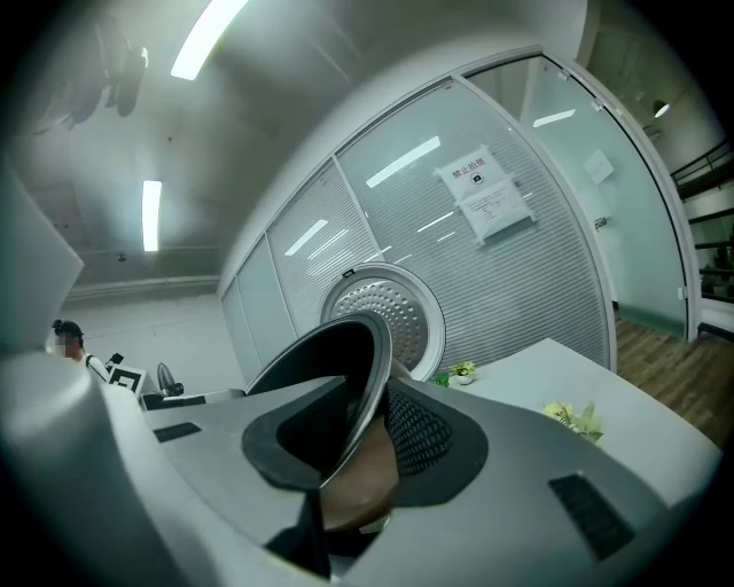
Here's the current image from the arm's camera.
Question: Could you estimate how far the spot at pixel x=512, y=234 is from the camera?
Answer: 67.5 cm

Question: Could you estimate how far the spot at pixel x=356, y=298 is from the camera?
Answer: 34.8 cm

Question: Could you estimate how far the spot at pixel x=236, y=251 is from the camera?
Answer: 210.1 cm

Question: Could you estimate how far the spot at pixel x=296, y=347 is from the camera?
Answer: 19.8 cm

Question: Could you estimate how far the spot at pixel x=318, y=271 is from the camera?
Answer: 132.9 cm

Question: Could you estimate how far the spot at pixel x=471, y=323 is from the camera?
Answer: 81.8 cm

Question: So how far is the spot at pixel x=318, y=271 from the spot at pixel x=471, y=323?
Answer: 111.4 cm

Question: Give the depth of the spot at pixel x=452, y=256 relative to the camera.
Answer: 84.2 cm

